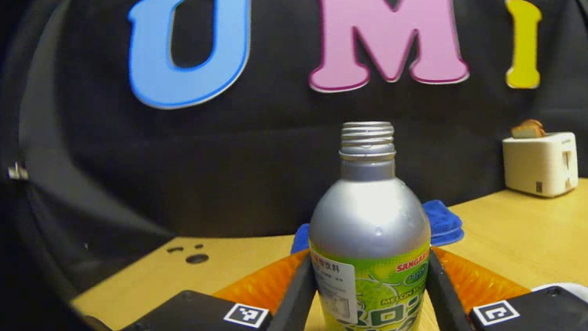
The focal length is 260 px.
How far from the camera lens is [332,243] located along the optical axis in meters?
0.103

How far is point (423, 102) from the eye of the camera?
44.4 centimetres

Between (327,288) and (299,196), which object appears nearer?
(327,288)

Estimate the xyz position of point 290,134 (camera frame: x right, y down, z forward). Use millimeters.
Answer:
(-8, -67, 478)

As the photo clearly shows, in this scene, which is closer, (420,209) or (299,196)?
(420,209)

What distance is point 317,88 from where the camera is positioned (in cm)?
44.0

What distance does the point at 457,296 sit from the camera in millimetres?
76

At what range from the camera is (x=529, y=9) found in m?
0.327

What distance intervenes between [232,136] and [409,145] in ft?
1.175

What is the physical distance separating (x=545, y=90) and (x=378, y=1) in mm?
538

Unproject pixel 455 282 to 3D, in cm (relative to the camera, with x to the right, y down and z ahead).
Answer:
(6.6, 6.5, 8.6)

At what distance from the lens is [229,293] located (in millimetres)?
101

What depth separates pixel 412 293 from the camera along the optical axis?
0.100 metres

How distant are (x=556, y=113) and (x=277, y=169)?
29.39 inches

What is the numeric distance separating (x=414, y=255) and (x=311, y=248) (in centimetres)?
4.8

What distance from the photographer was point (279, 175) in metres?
0.486

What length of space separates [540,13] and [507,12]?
133 millimetres

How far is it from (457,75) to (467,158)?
0.702 feet

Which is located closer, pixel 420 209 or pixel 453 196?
pixel 420 209

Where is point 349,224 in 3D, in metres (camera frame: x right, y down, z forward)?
(0.022, 0.028, 0.101)

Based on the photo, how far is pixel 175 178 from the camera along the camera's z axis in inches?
20.32
